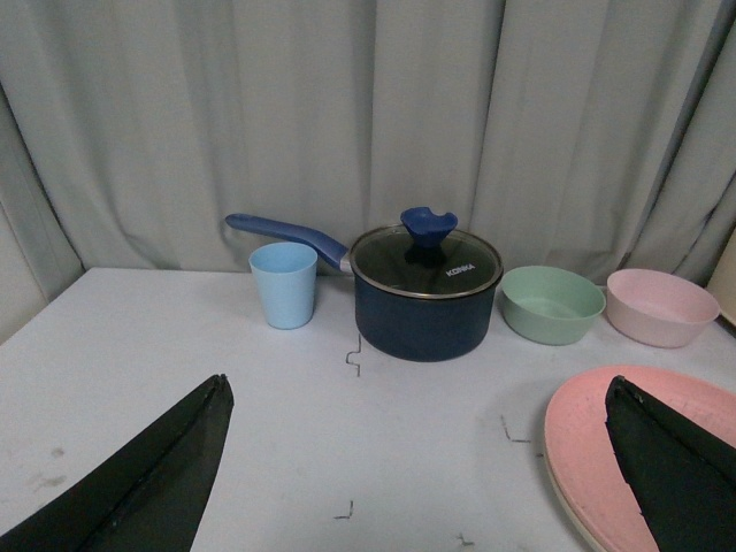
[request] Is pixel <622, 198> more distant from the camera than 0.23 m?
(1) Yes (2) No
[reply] 1
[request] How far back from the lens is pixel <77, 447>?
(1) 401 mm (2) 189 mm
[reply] 1
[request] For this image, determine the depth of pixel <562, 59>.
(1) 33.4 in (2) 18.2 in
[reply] 2
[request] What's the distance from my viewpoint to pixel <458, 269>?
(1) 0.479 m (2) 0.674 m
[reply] 1
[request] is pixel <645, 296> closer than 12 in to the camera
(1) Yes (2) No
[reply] 2
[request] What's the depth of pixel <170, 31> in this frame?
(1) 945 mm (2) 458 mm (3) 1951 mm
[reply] 2
